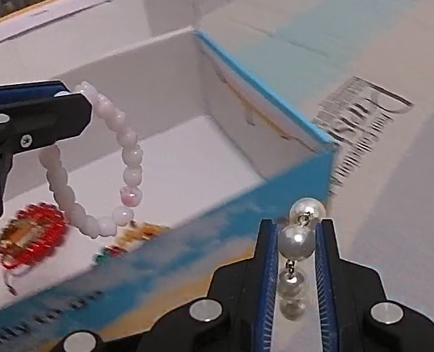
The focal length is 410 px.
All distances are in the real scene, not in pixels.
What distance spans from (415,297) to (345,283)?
280 mm

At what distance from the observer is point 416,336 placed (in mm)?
64

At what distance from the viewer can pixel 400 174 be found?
0.416 m

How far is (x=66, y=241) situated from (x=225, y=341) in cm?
35.5

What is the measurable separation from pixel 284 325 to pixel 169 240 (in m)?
0.132

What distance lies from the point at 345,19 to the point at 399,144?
328 mm

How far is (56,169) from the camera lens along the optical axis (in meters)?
0.167

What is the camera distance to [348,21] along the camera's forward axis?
66.0 cm

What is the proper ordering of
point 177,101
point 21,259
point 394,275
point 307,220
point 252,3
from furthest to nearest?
point 252,3 → point 177,101 → point 21,259 → point 394,275 → point 307,220

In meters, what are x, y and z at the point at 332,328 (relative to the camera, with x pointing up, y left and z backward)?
(-0.031, -0.022, -0.076)

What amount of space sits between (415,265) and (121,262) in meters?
0.259

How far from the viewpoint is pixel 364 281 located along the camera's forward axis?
0.088 meters

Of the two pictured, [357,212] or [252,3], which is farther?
[252,3]

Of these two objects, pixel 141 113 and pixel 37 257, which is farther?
pixel 141 113

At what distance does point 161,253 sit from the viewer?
0.847ft

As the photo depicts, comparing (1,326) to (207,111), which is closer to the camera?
(1,326)

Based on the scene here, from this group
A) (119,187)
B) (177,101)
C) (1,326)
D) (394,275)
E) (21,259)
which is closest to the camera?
(1,326)

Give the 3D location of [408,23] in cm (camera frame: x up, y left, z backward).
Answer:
(28.2, -34.6, -64.7)

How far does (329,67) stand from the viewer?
573mm

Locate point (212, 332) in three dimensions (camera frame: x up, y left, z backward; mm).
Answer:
(-31, 2, -76)

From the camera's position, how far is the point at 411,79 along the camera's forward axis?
536mm

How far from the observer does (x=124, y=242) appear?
0.379 m

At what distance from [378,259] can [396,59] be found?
0.378 metres
